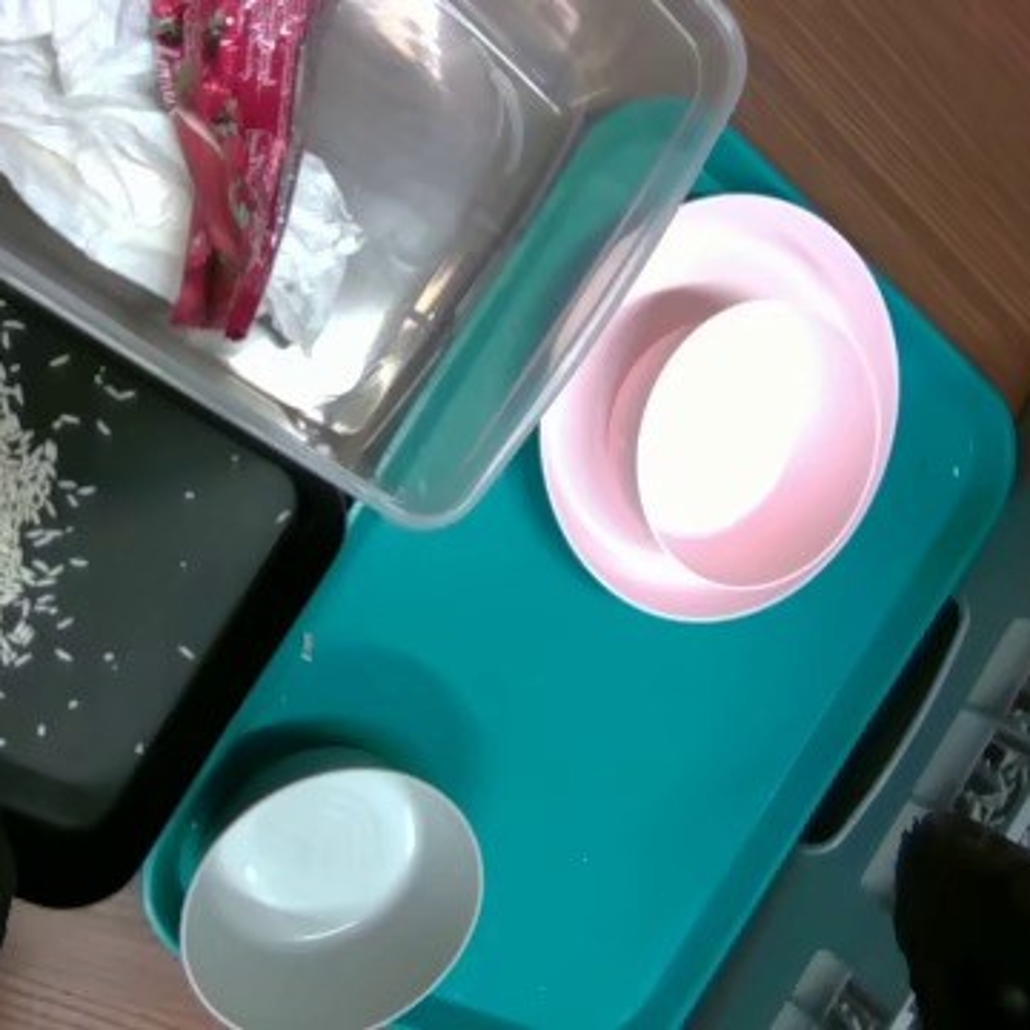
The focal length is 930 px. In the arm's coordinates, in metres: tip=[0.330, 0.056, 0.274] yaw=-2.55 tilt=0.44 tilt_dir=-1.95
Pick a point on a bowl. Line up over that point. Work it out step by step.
Bowl: at (762, 459)
Spot straight below the gripper: (186, 458)
Gap right in the image: about 0.259 m
Gap up in the image: about -0.010 m
Image right, in the arm's axes = (cos(yaw), sin(yaw)) = (cos(-2.55), sin(-2.55)) = (-0.830, -0.558)
Image up, in the arm's axes = (-sin(yaw), cos(yaw)) = (0.558, -0.830)
Move = gap right * image right + gap up * image up = 0.259 * (-0.830, -0.558) + (-0.010) * (0.558, -0.830) = (-0.221, -0.136) m
New position = tip + move = (0.330, 0.056) + (-0.221, -0.136) = (0.109, -0.080) m
Distance to move = sqrt((-0.221)^2 + (-0.136)^2) = 0.259 m
Lined up already (within 0.02 m)? 0.259 >= 0.02, so no
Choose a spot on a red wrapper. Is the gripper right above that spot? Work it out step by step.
Red wrapper: at (230, 41)
Spot straight below the gripper: (186, 458)
Gap right in the image: about 0.014 m
Gap up in the image: about 0.136 m
Image right, in the arm's axes = (cos(yaw), sin(yaw)) = (cos(-2.55), sin(-2.55)) = (-0.830, -0.558)
Image up, in the arm's axes = (-sin(yaw), cos(yaw)) = (0.558, -0.830)
Move = gap right * image right + gap up * image up = 0.014 * (-0.830, -0.558) + 0.136 * (0.558, -0.830) = (0.064, -0.121) m
New position = tip + move = (0.330, 0.056) + (0.064, -0.121) = (0.394, -0.065) m
Distance to move = sqrt(0.064^2 + (-0.121)^2) = 0.137 m
Lined up (within 0.02 m)? 0.137 >= 0.02, so no
